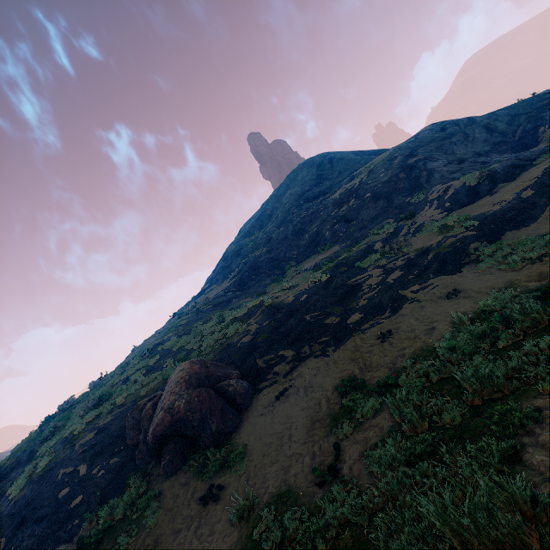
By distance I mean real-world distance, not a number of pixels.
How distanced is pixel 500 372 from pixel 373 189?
21138 mm

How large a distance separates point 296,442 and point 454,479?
14.8 ft

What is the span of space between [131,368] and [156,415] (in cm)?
1100

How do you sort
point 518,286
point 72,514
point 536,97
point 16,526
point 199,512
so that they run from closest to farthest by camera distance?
point 199,512, point 518,286, point 72,514, point 16,526, point 536,97

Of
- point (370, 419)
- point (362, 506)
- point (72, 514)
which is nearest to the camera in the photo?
point (362, 506)

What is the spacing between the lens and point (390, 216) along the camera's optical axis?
19422 millimetres

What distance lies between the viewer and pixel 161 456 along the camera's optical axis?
9.91 metres

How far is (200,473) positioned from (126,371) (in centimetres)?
1365

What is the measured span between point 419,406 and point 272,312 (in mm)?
10002

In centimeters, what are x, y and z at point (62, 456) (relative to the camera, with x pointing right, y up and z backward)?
(-976, -834, -1262)

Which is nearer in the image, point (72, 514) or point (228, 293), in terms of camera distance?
point (72, 514)

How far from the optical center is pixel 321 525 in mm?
3896

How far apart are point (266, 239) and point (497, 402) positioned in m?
31.0

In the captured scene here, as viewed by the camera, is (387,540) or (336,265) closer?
(387,540)

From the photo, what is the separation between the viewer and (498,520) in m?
2.18

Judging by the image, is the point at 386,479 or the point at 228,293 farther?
the point at 228,293

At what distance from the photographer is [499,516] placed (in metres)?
2.19

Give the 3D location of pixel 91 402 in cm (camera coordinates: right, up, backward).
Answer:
(-1088, -757, -1631)

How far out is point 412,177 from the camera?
2112cm

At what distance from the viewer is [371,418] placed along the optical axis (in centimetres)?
595

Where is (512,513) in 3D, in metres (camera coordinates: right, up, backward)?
(1.86, -1.87, -2.16)

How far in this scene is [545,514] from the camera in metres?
2.17

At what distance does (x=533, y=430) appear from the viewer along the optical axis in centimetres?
321
